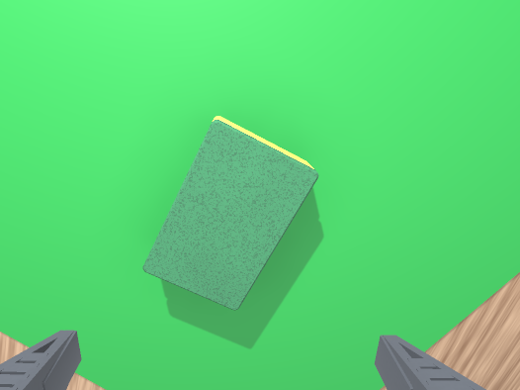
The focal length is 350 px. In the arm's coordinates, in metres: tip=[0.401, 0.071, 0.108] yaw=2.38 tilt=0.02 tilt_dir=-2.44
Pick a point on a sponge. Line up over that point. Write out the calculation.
Sponge: pixel (229, 214)
Spot straight below the gripper: (229, 232)
Offset right in the image ≈ 0.000 m
Offset up in the image ≈ 0.010 m
Image right, in the arm's axes = (cos(yaw), sin(yaw)) = (cos(2.38), sin(2.38)) = (-0.724, 0.690)
Image up, in the arm's axes = (-sin(yaw), cos(yaw)) = (-0.690, -0.724)
Move = offset right · image right + offset up · image up = 0.000 · (-0.724, 0.690) + 0.010 · (-0.690, -0.724) = (-0.007, -0.007) m
New position = tip + move = (0.401, 0.071) + (-0.007, -0.007) = (0.394, 0.064) m
Length of the move = √((-0.007)² + (-0.007)²) = 0.010 m
Lined up before moving (within 0.02 m)? 0.010 < 0.02, so yes
